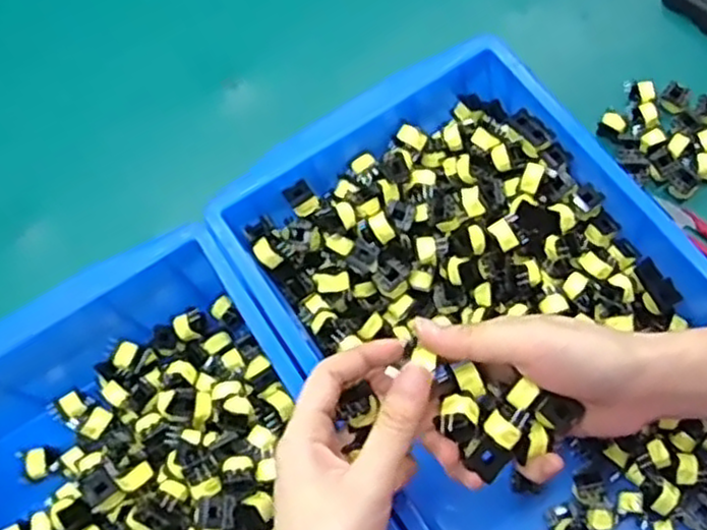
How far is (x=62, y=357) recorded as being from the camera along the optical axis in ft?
1.779

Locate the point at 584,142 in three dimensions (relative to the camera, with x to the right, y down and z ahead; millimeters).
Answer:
(149, -79, 464)

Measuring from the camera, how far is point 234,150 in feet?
2.546

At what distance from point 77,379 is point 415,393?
30.1 cm

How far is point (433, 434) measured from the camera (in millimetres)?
353

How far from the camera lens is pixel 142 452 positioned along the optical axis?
0.481m

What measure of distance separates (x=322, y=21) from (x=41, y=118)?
27.5 cm

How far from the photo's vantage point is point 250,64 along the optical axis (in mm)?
773

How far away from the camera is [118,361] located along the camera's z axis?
0.525 m

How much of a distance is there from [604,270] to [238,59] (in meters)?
0.468

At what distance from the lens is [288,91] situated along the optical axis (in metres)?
0.765

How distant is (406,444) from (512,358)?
61 mm

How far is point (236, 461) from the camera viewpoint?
440mm

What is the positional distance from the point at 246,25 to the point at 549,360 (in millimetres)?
552

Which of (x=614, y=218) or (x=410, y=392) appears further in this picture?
(x=614, y=218)

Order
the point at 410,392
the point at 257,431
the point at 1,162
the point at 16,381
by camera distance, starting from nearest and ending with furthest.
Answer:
1. the point at 410,392
2. the point at 257,431
3. the point at 16,381
4. the point at 1,162

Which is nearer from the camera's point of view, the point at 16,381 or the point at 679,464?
the point at 679,464

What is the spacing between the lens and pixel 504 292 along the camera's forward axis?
47.8 centimetres

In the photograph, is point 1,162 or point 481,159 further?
point 1,162

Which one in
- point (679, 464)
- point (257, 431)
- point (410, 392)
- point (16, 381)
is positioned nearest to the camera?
point (410, 392)

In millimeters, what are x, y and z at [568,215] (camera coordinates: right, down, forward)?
(137, -32, 462)

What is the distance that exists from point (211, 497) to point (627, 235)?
30.1cm

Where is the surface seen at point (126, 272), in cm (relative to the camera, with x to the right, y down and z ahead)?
(-13.9, 0.5, 50.0)
